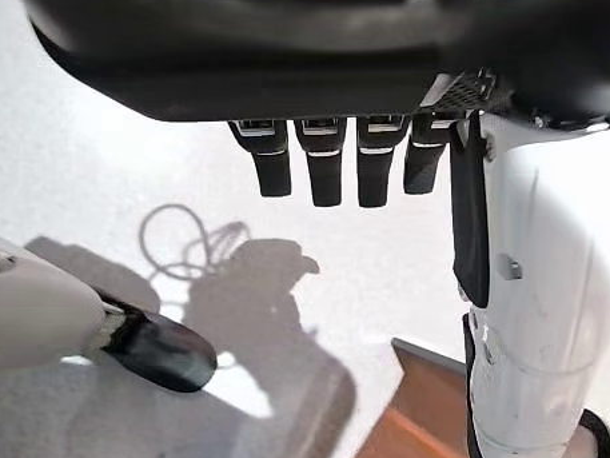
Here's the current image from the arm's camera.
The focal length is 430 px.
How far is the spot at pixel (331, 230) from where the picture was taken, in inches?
Approximately 21.1 inches.
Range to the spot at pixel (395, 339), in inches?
Approximately 20.7 inches.
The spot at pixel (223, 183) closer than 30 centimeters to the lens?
No.
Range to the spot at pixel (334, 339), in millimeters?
Approximately 513 millimeters.
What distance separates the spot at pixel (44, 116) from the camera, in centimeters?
Approximately 48.2 centimeters.
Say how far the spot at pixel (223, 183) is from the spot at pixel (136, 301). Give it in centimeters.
Approximately 15.8 centimeters.
